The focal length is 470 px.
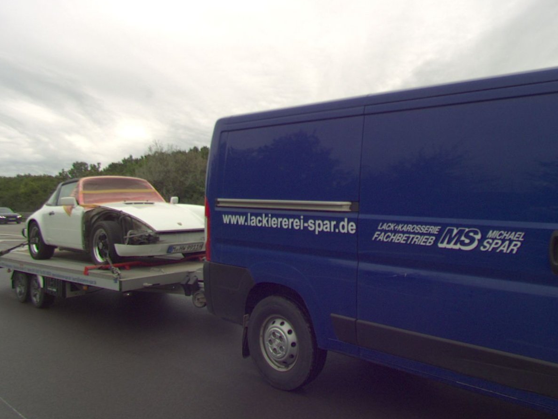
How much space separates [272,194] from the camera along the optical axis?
12.4 feet

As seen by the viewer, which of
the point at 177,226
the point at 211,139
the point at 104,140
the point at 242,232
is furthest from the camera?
the point at 104,140

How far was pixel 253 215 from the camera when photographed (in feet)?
12.7

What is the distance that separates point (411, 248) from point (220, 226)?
6.05 ft

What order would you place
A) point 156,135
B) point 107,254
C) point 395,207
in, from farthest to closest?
point 107,254 > point 156,135 > point 395,207

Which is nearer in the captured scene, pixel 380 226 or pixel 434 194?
pixel 434 194

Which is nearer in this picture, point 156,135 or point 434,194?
point 434,194

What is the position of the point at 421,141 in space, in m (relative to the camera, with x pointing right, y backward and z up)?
(0.89, -2.87, 0.41)

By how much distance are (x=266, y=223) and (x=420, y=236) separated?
1298mm

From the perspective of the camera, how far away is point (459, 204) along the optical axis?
113 inches

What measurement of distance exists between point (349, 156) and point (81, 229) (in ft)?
18.4

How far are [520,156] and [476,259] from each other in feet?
6.75

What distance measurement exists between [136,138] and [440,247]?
373 centimetres

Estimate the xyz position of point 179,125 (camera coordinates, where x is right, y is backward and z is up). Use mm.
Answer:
(-929, -4419, 758)

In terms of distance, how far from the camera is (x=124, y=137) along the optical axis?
18.1 ft

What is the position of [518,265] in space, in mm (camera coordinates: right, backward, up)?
(1275, -2462, -290)

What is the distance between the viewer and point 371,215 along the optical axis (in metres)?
3.07

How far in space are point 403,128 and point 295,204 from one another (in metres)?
0.97

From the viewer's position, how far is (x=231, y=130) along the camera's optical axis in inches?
162

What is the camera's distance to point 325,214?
3.35 meters

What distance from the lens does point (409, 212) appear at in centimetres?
294

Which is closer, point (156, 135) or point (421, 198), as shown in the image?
point (421, 198)

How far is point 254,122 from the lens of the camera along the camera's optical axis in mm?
3920
